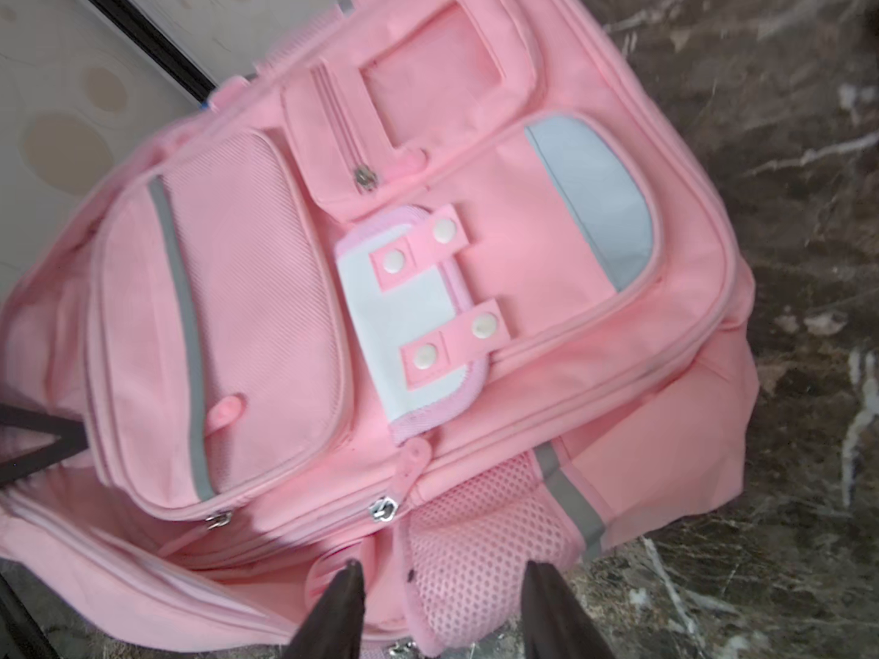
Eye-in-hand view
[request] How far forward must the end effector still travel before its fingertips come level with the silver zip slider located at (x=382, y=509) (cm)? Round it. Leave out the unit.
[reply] 8
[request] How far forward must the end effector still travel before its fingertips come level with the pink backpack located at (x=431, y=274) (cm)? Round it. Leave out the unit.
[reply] 14
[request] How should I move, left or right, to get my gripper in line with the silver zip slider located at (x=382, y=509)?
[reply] left
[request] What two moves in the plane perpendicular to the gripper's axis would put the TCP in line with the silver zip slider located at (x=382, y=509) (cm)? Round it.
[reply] left 3, then down 6
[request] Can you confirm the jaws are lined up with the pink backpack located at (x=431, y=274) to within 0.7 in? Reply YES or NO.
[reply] NO.
